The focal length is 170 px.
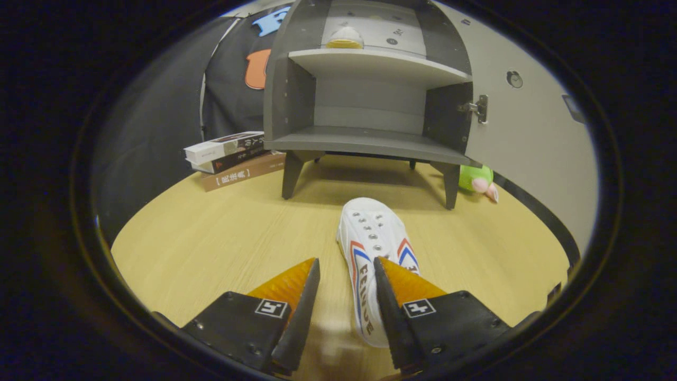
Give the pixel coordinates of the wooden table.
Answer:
(211, 238)

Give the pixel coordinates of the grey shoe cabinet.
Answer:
[365, 140]

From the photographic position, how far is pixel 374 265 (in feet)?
0.455

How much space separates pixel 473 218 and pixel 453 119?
10.22 inches

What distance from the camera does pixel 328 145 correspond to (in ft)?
0.858

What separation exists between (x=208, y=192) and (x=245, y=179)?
11.0cm

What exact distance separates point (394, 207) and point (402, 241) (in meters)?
0.152

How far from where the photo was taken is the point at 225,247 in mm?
186

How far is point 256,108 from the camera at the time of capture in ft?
1.917

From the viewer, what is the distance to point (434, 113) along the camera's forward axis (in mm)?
383

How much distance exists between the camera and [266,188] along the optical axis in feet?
1.162

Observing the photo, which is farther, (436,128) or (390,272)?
(436,128)

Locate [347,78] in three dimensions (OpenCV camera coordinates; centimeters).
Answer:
(1.3, -39.3, 40.2)

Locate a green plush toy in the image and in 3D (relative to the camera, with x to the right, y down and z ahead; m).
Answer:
(478, 179), at (0.370, -0.039, 0.355)

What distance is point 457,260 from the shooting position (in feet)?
0.624

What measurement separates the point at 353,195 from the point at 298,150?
15.4 centimetres

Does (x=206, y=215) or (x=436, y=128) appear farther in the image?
(x=436, y=128)

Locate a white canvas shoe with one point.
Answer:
(373, 233)

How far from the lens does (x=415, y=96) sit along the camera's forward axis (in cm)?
41.9

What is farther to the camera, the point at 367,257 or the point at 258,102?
the point at 258,102

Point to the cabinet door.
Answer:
(529, 137)

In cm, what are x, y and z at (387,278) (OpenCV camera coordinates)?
(3.3, 7.3, 10.7)
